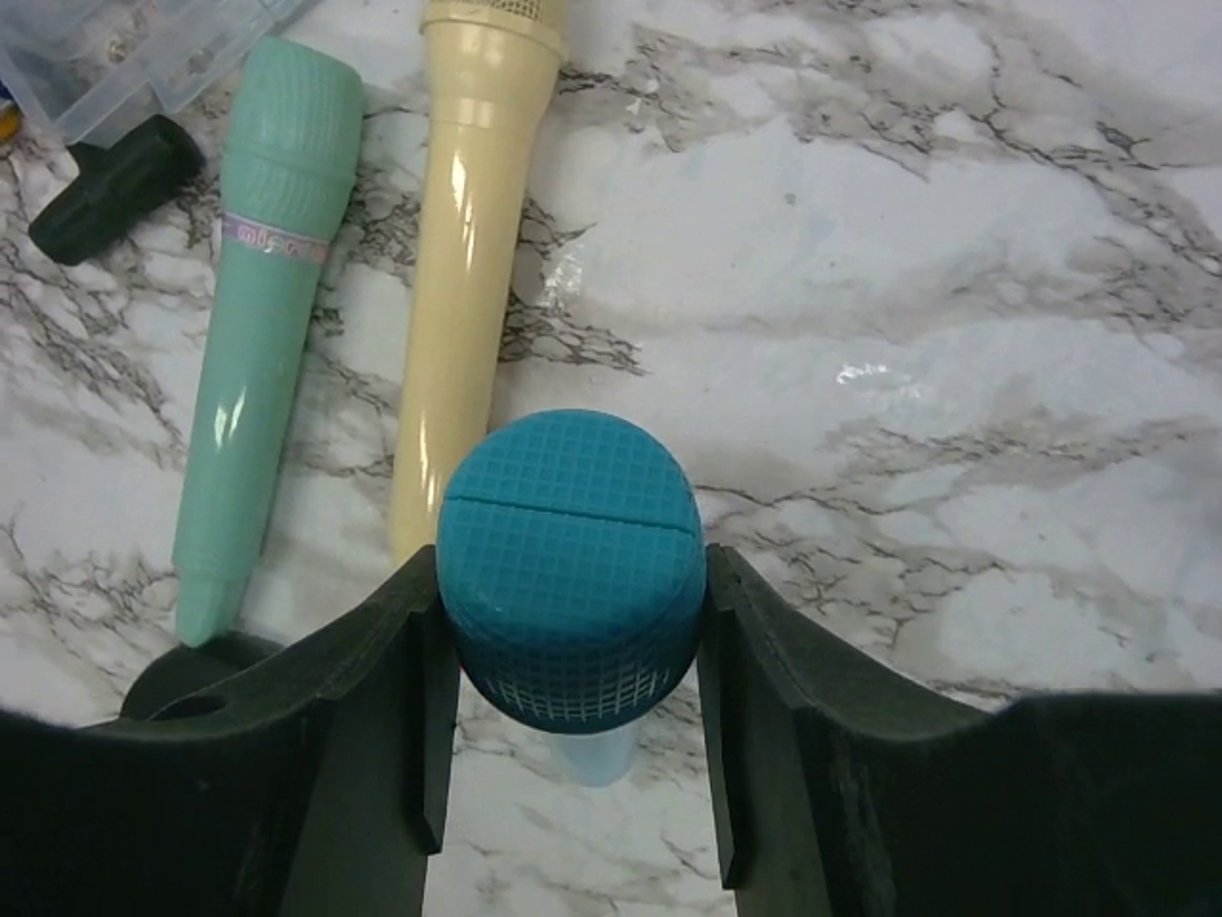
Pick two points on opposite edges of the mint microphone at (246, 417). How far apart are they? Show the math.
Actual size ≈ 23.0 cm
Edge pixels: (209, 641), (308, 48)
Apparent size = √((308 − 209)² + (641 − 48)²) = 601 px
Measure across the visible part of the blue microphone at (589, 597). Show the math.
Actual size ≈ 3.9 cm
Edge pixels: (442, 597), (701, 597)
Apparent size = 701 − 442 = 259 px
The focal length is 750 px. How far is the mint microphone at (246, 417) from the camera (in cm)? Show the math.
Depth = focal length × actual size / apparent size = 750 × 23.0 / 601 = 28.7 cm
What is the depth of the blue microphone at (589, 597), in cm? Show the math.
Depth = focal length × actual size / apparent size = 750 × 3.9 / 259 = 11.3 cm
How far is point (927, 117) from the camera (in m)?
0.26
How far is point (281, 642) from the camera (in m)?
0.33
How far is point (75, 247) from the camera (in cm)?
29.5
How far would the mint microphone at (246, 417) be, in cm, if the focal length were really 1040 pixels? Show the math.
Depth = focal length × actual size / apparent size = 1040 × 23.0 / 601 = 39.8 cm
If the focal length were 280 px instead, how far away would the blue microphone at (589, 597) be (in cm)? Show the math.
Depth = focal length × actual size / apparent size = 280 × 3.9 / 259 = 4.2 cm
